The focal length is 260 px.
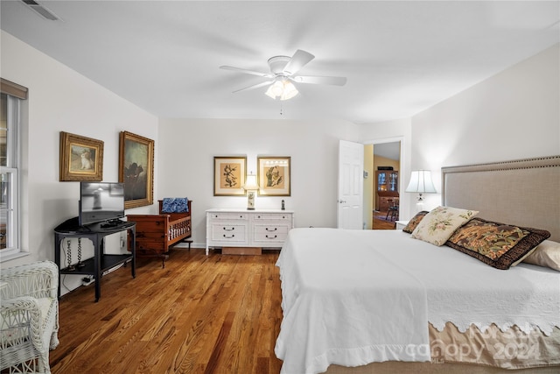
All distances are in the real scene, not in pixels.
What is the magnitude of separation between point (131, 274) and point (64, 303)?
87 cm

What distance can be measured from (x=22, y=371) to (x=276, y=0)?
2.87m

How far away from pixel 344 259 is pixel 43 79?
10.9 ft

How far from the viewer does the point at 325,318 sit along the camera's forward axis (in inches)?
55.3

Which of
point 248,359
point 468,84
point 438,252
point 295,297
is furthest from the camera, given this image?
point 468,84

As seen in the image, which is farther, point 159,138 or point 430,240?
point 159,138

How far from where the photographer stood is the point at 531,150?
7.84ft

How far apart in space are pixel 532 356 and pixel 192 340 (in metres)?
2.24

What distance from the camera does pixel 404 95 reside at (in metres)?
3.56

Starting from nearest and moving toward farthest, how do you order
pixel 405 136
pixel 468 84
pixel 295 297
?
pixel 295 297, pixel 468 84, pixel 405 136

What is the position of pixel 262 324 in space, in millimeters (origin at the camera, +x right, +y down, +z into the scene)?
(-153, 1228, 2283)

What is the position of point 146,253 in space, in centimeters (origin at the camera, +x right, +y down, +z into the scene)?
(-197, 98, 377)

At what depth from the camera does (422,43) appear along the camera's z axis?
2.24m

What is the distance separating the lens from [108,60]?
2.64m

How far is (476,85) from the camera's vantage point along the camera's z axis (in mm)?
3057

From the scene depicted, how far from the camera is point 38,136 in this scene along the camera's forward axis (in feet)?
8.20

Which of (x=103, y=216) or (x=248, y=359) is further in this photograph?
(x=103, y=216)

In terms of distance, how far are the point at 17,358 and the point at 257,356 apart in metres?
1.41

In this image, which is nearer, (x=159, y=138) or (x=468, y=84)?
(x=468, y=84)

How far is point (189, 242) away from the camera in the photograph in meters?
4.73

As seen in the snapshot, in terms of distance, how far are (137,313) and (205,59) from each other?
2572mm

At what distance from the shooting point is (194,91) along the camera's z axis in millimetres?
3506

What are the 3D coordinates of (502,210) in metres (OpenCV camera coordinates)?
(2.23, 0.24, 2.55)
